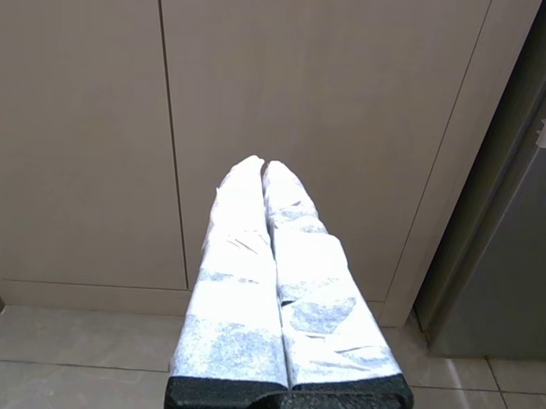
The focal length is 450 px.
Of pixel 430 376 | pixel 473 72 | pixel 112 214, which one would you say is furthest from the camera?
pixel 430 376

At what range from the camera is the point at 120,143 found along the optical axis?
76.7cm

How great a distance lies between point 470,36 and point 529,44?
0.106 meters

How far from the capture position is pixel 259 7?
63.1 centimetres

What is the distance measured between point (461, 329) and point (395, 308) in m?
0.139

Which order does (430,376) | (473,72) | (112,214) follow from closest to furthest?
(473,72) → (112,214) → (430,376)

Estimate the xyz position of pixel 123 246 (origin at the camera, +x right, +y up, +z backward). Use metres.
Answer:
(-0.321, -0.086, -0.936)

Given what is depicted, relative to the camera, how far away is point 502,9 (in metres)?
0.653

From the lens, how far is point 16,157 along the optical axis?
0.776m

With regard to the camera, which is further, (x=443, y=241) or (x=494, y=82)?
(x=443, y=241)

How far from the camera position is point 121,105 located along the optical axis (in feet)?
2.355

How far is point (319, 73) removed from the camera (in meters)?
0.700

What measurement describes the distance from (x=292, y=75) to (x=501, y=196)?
0.394 meters

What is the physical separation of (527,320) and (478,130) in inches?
17.48

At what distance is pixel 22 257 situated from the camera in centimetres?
95.5

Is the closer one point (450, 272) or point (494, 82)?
point (494, 82)

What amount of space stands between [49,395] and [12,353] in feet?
0.489

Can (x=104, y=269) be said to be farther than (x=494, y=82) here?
Yes

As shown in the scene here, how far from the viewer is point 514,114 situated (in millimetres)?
746

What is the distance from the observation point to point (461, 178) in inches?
32.89

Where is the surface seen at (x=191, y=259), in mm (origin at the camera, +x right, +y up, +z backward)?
(-181, -116, -964)

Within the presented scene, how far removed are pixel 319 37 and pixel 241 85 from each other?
0.445ft

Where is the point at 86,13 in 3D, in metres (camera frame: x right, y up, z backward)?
(-0.270, 0.276, -0.620)
